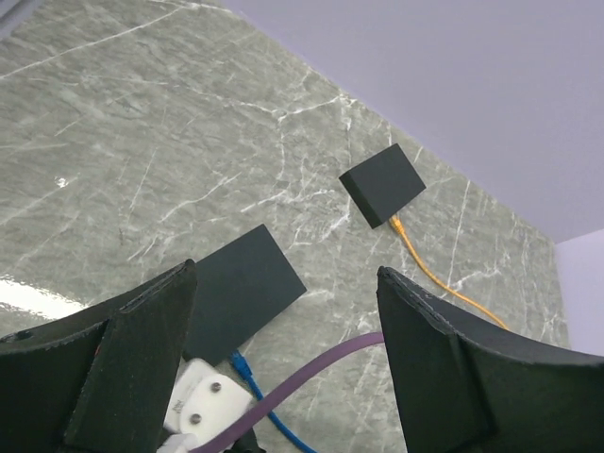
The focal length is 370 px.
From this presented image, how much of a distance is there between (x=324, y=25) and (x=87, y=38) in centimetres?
34.7

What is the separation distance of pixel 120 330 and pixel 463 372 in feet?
0.253

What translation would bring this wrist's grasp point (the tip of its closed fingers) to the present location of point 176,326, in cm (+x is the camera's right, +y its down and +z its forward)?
(-3.7, 1.6, -2.2)

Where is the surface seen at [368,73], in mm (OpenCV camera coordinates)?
(120, -276, 651)

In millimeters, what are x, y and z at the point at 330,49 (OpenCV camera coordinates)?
(52, -306, 628)

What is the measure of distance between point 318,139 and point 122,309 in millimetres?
539

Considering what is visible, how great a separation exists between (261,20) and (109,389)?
2.130ft

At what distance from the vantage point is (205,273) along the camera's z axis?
394mm

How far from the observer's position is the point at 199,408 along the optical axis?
0.673ft

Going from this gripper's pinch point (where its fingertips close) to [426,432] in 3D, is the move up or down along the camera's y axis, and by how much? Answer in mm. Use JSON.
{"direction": "down", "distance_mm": 34}

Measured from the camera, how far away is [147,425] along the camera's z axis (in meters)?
0.104

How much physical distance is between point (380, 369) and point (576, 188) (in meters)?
0.615

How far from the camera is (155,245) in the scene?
1.316ft

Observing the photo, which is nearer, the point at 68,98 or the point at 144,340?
the point at 144,340

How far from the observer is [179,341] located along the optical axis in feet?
0.432

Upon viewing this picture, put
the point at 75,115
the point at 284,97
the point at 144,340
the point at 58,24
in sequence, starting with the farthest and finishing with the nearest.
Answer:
the point at 284,97
the point at 58,24
the point at 75,115
the point at 144,340

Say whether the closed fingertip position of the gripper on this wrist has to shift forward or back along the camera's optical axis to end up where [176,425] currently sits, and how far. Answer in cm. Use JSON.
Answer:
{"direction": "forward", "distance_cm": 4.7}

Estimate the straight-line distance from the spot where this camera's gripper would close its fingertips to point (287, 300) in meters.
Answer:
0.294

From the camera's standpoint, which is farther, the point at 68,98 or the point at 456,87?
the point at 456,87

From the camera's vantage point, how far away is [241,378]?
39.9 cm

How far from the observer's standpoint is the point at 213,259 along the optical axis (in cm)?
40.4

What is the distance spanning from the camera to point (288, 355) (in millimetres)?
439

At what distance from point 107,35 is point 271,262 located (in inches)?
13.96

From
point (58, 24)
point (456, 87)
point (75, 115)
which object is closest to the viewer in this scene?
point (75, 115)

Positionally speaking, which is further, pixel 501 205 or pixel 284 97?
pixel 501 205

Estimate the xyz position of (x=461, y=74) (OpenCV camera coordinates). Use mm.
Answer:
(268, -259, 613)

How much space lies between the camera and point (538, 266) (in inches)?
33.46
